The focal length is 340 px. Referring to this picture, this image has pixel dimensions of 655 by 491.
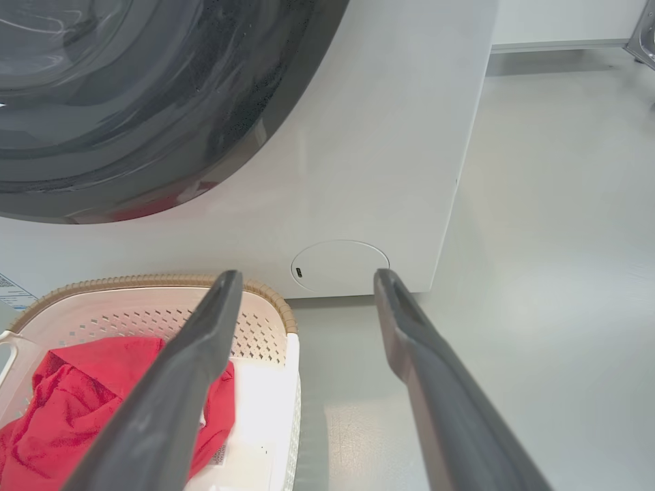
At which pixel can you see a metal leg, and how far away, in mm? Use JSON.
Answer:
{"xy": [651, 50], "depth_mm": 726}

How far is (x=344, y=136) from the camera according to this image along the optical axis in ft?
0.98

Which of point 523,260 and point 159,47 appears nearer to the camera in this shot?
point 159,47

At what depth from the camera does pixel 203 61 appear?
24.1cm

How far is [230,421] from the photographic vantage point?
326 mm

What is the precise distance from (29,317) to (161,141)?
0.751ft

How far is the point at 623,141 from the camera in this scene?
0.60m

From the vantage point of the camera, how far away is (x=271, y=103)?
25.7 cm

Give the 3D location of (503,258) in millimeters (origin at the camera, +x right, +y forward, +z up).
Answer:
(239, 461, -18)

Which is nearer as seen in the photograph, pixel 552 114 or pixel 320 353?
pixel 320 353

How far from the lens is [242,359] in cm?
39.1

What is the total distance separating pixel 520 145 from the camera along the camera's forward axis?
640 mm

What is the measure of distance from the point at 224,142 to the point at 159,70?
6.6 centimetres

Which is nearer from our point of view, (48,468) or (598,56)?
(48,468)

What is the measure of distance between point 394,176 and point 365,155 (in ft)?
0.12

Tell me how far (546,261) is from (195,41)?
0.46 m

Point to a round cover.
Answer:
(338, 268)

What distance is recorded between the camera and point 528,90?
77.8cm

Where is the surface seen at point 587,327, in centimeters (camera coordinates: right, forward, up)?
(29.3, 37.1, -9.2)
